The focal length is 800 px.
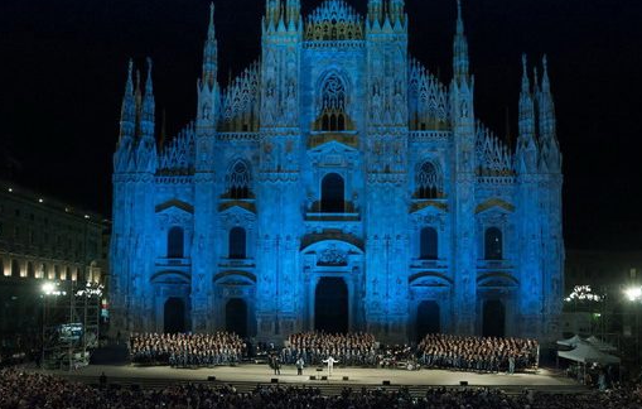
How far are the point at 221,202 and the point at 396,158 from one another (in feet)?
41.4

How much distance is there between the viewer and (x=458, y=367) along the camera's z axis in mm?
45583

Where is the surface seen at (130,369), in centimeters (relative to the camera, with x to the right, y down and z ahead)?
(-1058, 914, 4467)

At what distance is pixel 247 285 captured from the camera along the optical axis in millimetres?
55670

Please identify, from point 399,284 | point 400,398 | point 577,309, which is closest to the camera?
point 400,398

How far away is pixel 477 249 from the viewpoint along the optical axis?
182 ft

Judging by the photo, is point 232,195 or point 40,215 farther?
point 40,215

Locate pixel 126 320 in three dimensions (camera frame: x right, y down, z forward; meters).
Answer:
(-13.17, 7.82, 54.47)

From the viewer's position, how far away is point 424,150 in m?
56.0

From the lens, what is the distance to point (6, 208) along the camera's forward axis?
63.9 meters

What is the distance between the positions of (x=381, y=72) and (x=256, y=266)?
52.5 feet

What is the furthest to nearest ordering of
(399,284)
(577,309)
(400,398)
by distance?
1. (577,309)
2. (399,284)
3. (400,398)

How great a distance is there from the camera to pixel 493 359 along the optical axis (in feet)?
146

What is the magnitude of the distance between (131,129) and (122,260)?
9394 mm

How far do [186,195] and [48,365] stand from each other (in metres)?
16.6

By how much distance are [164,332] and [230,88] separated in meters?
17.9

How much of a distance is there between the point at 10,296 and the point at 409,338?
105ft

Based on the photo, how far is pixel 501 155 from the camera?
184 ft

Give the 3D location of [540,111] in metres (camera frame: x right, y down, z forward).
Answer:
(15.59, -6.59, 56.42)

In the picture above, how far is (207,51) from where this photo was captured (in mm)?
57166

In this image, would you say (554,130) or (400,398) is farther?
(554,130)

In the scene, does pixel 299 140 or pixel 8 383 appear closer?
pixel 8 383

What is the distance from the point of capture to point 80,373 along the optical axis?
42.4 meters
